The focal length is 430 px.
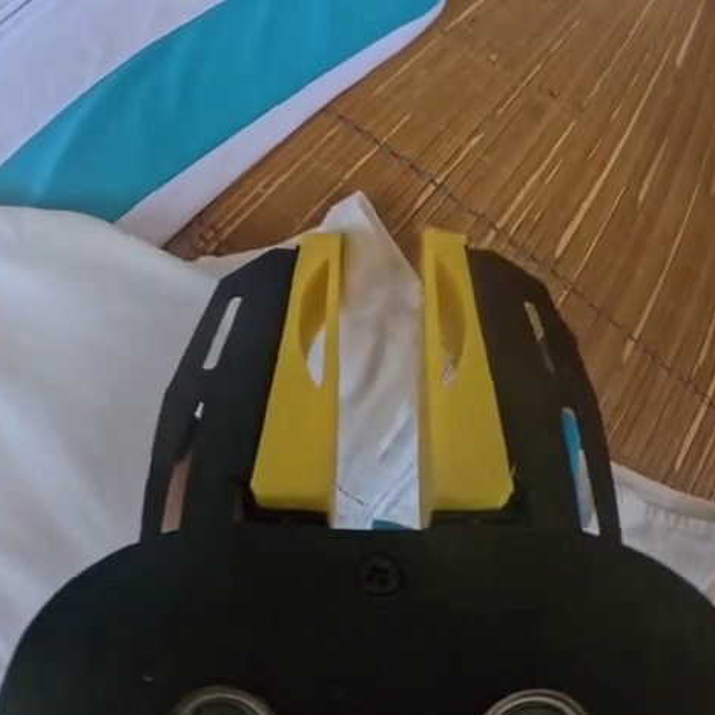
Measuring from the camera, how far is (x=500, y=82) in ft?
0.750

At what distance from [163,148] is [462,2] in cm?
24.4

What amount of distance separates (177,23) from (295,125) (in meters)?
0.149

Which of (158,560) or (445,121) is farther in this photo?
(445,121)

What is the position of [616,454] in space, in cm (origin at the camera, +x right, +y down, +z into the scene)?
(13.0, 5.7, 20.0)

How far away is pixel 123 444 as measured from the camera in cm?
19.2

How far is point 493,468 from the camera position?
69 mm

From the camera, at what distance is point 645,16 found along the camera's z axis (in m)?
0.239

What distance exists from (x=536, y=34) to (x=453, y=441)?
0.315 meters

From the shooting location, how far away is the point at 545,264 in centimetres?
21.3

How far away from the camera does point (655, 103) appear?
0.743 feet

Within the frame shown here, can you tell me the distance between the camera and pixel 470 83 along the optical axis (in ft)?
0.750

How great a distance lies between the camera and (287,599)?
2.03 inches

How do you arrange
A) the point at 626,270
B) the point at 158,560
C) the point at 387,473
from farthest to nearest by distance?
the point at 626,270, the point at 387,473, the point at 158,560

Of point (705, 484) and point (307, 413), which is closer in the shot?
point (307, 413)

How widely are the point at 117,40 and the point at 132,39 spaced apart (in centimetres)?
1.5

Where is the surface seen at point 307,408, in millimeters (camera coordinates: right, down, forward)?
(-9, 9, 78)

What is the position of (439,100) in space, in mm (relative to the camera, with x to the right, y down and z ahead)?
(50, -155, 227)

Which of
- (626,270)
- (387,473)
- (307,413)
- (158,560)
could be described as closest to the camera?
(158,560)

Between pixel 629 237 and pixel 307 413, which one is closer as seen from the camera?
pixel 307 413

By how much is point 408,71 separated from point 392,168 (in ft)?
0.254

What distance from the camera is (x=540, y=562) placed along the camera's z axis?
53mm

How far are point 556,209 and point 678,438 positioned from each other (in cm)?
14.9
